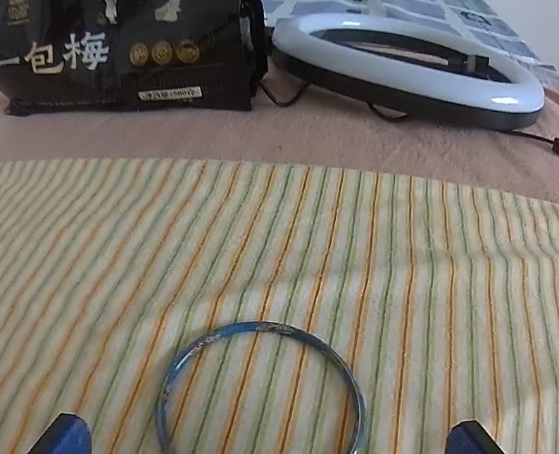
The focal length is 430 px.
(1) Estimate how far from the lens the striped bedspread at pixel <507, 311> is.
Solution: about 166 mm
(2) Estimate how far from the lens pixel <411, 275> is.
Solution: about 180 mm
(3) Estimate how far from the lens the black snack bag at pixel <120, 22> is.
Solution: about 276 mm
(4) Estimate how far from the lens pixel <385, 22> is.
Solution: about 457 mm
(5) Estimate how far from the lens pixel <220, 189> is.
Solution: about 226 mm
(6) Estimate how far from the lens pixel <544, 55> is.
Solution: about 1271 mm
